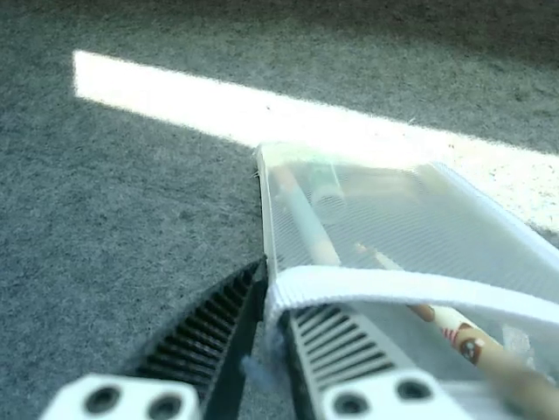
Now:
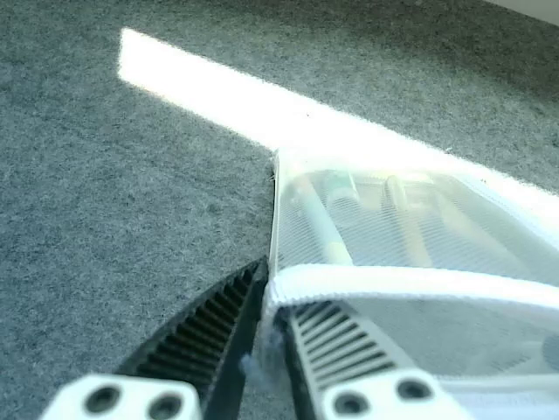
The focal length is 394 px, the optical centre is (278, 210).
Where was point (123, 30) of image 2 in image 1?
[74, 52]
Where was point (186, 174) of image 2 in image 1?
[155, 185]
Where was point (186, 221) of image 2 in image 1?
[160, 232]
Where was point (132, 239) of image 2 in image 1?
[109, 257]
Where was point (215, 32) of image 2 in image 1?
[166, 40]
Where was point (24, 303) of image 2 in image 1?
[11, 337]
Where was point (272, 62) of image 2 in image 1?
[227, 61]
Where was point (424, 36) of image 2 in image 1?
[373, 11]
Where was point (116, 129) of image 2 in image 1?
[80, 152]
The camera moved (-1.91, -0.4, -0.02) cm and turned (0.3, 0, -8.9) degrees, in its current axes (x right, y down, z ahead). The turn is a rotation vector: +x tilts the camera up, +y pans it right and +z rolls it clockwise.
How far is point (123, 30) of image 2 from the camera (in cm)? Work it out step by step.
Same point in image 1: (74, 52)
Lens distortion: small
Without the rotation = (74, 52) rotated by (-0.3, 0, 8.9) degrees = (101, 25)
Parallax in x = 101 - 123 = -22 px
Pixels from centre = 101 - 278 = -177 px
Depth = (focal length * move right - pixels from centre * move ahead) / parallax = (394 * (-1.91) - (-177) * (-0.02)) / (-22) = (-752.54 - 3.54) / (-22) = -756.08 / (-22) = 34.4 cm
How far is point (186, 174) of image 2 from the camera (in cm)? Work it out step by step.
Same point in image 1: (155, 185)
Lens distortion: small
Without the rotation = (155, 185) rotated by (-0.3, 0, 8.9) degrees = (160, 168)
Parallax in x = 160 - 186 = -26 px
Pixels from centre = 160 - 278 = -118 px
Depth = (focal length * move right - pixels from centre * move ahead) / parallax = (394 * (-1.91) - (-118) * (-0.02)) / (-26) = (-752.54 - 2.36) / (-26) = -754.9 / (-26) = 29.0 cm
